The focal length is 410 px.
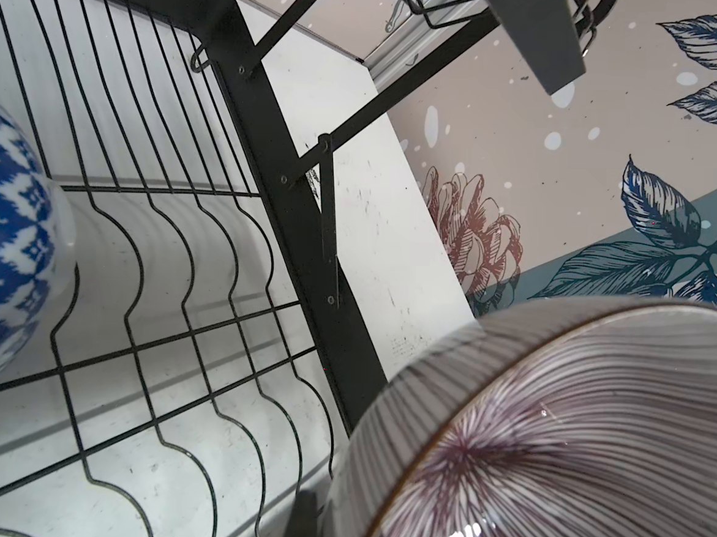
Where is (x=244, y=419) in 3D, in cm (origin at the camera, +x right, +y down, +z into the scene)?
(-7.6, 9.3, 26.7)

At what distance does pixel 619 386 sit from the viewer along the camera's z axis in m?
0.114

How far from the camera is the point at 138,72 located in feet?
0.978

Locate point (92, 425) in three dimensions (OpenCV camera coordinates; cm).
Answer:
(-13.1, 7.3, 19.4)

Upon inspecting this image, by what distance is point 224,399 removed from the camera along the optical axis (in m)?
0.259

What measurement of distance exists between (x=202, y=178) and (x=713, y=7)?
62.6cm

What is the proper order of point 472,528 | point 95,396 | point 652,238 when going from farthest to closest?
point 652,238 > point 95,396 > point 472,528

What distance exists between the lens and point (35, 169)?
0.126 meters

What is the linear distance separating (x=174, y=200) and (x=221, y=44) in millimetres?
143

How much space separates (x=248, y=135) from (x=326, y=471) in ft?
0.843

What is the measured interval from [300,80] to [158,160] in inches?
11.38

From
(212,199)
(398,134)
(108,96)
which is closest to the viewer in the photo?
(108,96)

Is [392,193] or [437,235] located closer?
[392,193]

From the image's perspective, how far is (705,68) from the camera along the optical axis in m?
0.536

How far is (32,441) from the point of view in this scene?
17.4 cm

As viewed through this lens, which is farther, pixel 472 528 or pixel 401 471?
pixel 472 528

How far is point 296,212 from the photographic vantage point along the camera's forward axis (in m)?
0.321

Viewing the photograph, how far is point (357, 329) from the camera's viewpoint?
0.995 feet

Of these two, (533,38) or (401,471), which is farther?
(533,38)

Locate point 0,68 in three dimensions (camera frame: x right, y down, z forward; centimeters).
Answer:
(-20.1, -10.5, 21.8)

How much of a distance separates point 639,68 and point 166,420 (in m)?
0.672

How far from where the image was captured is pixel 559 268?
647 millimetres

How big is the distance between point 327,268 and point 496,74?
0.524 m
